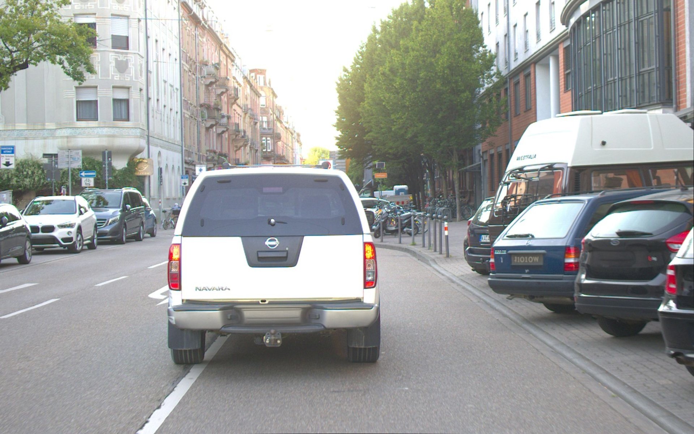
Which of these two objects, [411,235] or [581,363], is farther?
[411,235]

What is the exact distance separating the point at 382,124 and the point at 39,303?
58325mm

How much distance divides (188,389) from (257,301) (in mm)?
874

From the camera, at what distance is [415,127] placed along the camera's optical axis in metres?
57.9

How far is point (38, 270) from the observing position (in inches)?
1017

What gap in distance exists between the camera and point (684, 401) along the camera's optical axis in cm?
890

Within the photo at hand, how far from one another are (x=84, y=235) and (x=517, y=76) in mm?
34972

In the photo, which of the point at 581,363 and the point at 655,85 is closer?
the point at 581,363

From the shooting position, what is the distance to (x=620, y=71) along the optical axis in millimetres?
36296

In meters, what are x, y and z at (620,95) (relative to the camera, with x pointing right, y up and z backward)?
(8.08, 3.42, -36.36)

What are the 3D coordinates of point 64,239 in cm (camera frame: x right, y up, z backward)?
(-765, -73, -3383)

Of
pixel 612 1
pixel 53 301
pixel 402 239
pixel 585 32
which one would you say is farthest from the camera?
pixel 585 32

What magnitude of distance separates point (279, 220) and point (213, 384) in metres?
1.44

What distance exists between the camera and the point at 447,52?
2257 inches

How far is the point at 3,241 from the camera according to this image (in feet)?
85.8

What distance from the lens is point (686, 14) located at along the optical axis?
1260 inches

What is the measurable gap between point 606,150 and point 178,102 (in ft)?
214

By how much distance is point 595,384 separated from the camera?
10044 mm

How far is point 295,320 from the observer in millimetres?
9846

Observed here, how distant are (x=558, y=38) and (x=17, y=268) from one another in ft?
105

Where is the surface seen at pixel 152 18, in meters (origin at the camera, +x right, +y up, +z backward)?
(-10.18, 10.20, -65.53)

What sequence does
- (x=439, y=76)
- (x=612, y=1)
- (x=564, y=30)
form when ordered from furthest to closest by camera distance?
(x=439, y=76) → (x=564, y=30) → (x=612, y=1)

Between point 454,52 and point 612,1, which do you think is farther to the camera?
point 454,52
